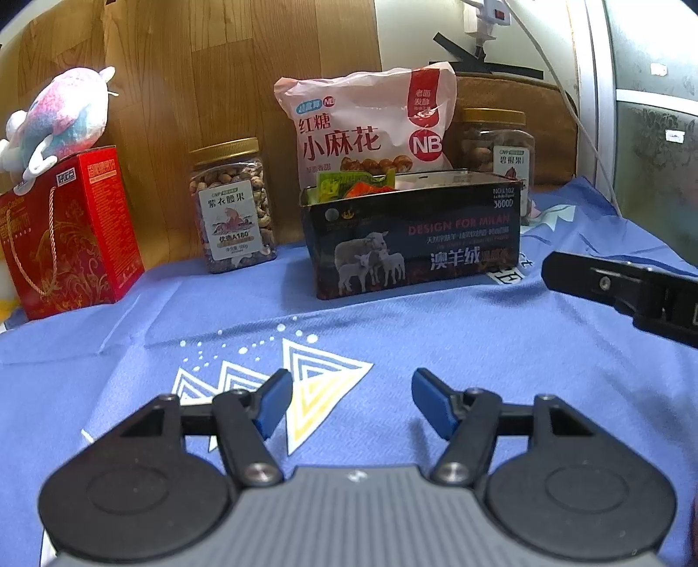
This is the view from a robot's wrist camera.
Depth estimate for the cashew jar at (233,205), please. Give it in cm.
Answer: 34.1 cm.
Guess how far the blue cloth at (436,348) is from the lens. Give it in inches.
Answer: 8.1 in.
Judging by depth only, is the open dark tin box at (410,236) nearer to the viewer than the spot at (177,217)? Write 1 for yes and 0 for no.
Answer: 1
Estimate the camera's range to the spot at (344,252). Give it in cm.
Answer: 26.4 cm.
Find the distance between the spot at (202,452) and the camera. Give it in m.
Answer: 0.145 m.
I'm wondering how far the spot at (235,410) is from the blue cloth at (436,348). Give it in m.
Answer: 0.150 m.
